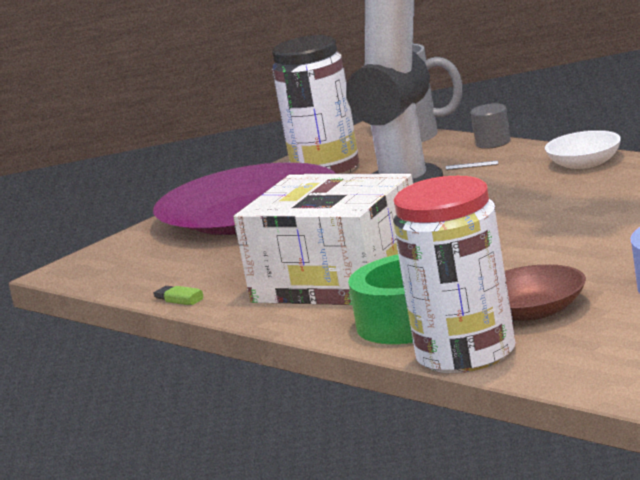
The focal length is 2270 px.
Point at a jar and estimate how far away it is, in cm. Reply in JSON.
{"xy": [453, 274], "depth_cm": 192.1}
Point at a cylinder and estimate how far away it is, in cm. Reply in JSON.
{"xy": [490, 126], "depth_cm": 253.5}
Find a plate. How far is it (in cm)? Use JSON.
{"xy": [225, 195], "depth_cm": 252.4}
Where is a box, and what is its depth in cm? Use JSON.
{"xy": [316, 235], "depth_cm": 214.4}
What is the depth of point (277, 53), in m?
2.505
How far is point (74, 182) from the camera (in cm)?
575.9
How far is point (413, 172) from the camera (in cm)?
237.4
